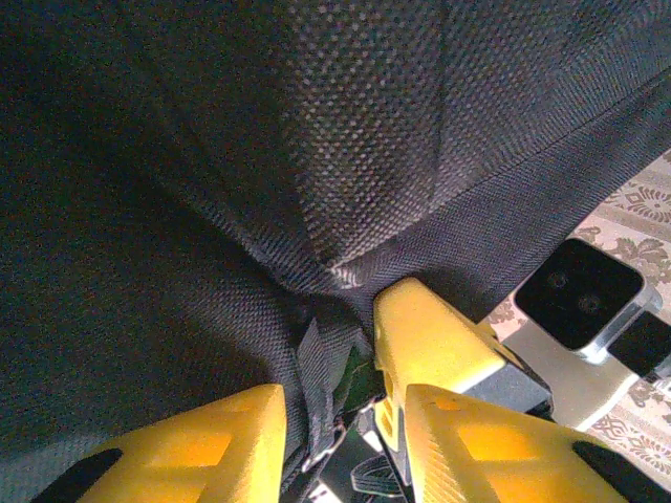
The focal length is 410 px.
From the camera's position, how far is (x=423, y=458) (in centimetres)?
7.6

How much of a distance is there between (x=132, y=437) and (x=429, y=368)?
79 millimetres

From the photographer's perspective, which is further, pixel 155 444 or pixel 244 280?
pixel 244 280

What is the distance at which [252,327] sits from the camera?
0.090 metres

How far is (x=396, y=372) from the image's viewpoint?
4.68 inches

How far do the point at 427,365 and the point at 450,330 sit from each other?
1.2 cm

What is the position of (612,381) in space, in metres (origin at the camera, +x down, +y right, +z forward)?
(0.052, 0.109, 0.161)

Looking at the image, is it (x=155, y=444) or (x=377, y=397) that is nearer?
(x=155, y=444)

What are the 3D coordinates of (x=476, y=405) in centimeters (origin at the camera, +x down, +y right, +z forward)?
(2.9, 2.6, 7.7)

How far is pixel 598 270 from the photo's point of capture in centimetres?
17.1

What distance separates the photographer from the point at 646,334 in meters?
0.156

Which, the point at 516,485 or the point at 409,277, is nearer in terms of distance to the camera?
the point at 516,485

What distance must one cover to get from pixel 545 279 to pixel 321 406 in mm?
126

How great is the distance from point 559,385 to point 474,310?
0.062m

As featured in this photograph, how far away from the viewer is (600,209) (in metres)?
0.496

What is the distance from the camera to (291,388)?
0.102 meters

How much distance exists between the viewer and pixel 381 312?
12.2 centimetres

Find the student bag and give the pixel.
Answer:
[347,158]
